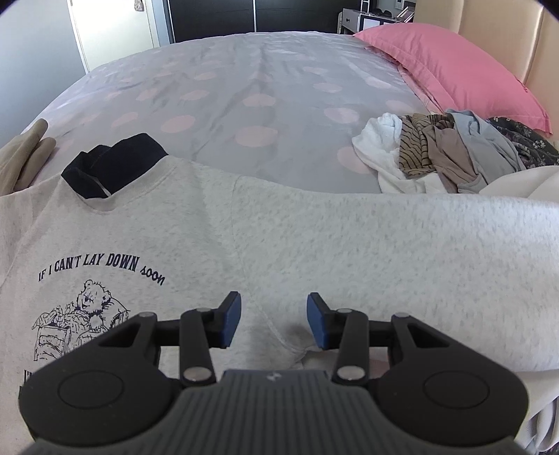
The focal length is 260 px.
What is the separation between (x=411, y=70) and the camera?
629mm

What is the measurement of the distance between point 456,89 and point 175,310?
770 mm

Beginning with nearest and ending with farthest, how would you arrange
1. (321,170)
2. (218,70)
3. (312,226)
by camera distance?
1. (312,226)
2. (321,170)
3. (218,70)

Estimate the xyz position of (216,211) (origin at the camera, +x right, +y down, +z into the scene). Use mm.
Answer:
(-69, -28, 298)

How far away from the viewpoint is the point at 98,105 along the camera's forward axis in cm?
61.0

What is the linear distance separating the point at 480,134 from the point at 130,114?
745mm

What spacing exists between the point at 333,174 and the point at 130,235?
11.40 inches

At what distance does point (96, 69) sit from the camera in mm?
1014

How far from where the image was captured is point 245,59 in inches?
29.06

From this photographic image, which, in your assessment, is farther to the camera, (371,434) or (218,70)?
(218,70)

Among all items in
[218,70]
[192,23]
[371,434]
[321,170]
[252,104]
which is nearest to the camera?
[371,434]

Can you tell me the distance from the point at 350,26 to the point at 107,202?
72.37 inches

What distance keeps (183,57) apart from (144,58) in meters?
0.307

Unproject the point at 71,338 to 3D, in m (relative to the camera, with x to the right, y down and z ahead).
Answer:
(-0.230, 0.116, 0.210)

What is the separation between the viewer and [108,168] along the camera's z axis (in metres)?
0.293

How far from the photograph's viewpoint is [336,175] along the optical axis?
1.208ft

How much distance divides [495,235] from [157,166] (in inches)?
15.86

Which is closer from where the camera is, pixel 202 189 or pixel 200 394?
pixel 200 394

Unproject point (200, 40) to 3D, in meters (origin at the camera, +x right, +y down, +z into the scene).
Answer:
(-0.388, -0.995, 1.031)

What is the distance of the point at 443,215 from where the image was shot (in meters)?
0.190

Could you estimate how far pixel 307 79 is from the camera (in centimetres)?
60.8

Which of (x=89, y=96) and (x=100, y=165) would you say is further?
(x=89, y=96)

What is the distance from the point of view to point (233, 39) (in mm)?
1001
